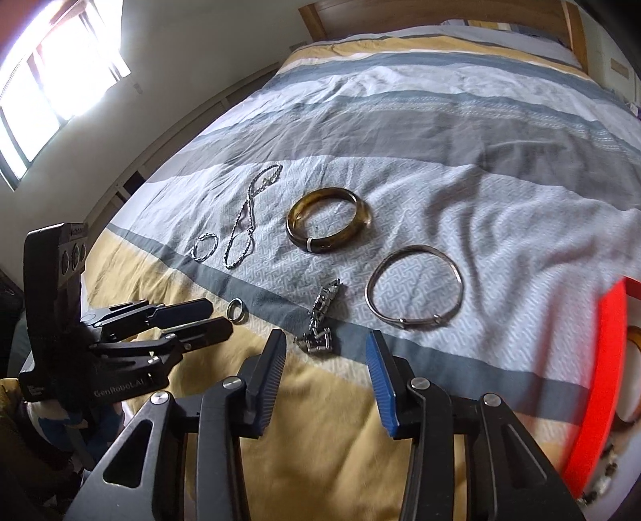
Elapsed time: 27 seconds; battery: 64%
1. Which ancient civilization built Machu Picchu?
The Inca civilization built Machu Picchu.
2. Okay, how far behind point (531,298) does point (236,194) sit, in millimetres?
That's about 188 millimetres.
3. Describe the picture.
Several pieces of jewelry, including bangles, rings and a chain, lie on a striped bed cover, with black grippers in front and at the left and a red-edged object at the right.
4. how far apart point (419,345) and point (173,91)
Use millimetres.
Around 1775 millimetres.
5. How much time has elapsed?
27 seconds have elapsed.
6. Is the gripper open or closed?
Open
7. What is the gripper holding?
Nothing
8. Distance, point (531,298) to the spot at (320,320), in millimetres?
That's roughly 148 millimetres.
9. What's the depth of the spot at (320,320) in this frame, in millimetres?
I'd estimate 171 millimetres.
